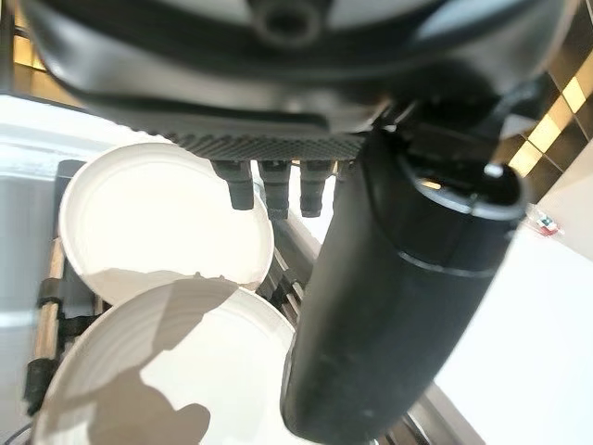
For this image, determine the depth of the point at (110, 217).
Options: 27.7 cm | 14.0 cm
27.7 cm
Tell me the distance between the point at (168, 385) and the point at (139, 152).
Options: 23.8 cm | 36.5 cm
23.8 cm
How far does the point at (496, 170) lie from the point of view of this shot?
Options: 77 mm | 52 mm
52 mm
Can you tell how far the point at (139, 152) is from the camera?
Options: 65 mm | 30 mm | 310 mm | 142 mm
310 mm
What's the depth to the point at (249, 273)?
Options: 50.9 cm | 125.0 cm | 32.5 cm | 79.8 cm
32.5 cm
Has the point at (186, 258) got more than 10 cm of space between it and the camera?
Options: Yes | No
Yes
